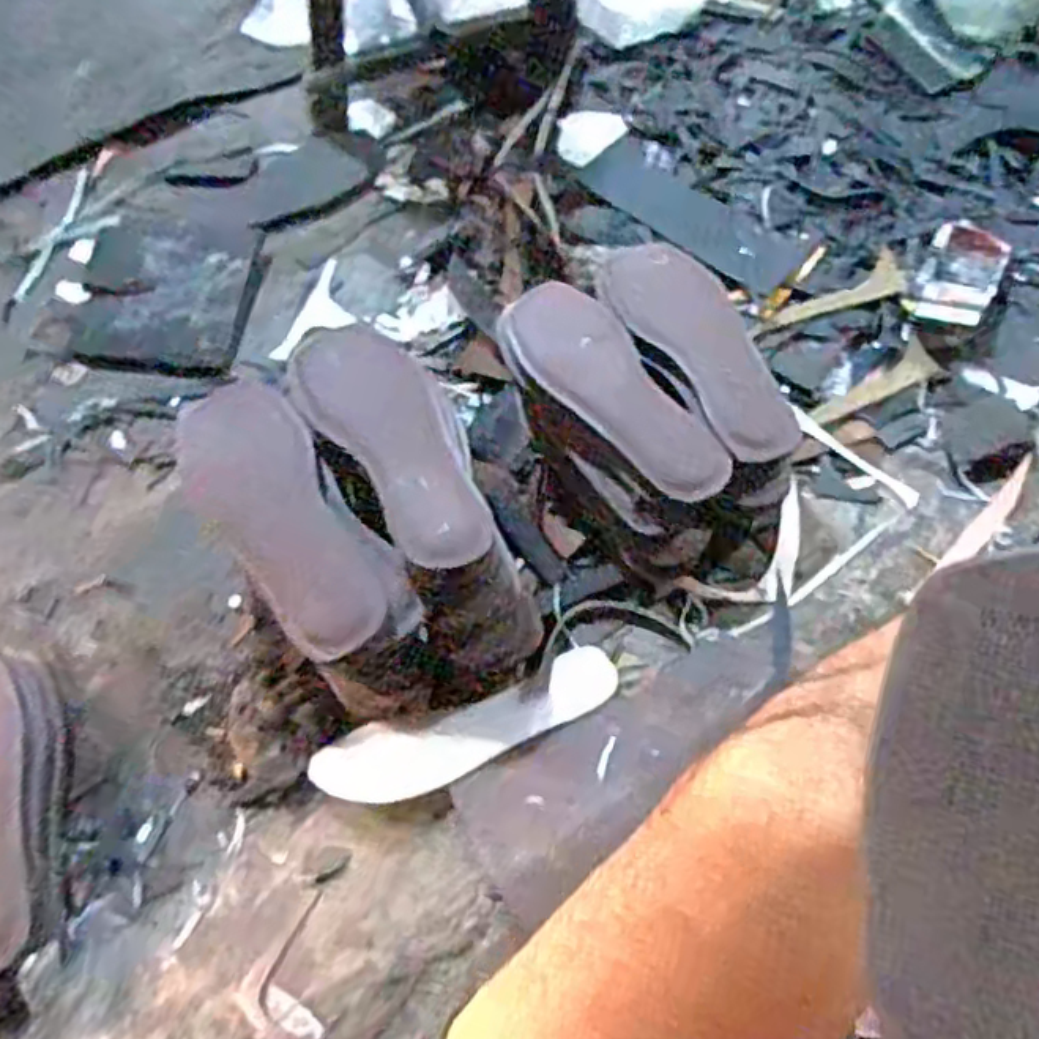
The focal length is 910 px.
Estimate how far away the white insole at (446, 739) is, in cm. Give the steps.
Endpoints: (318, 789), (619, 677)
Actual size ≈ 23.9 cm
Apparent size = sqrt((619 - 318)^2 + (789 - 677)^2) = 321 px
Depth = focal length * actual size / apparent size = 910 * 23.9 / 321 = 67.8 cm
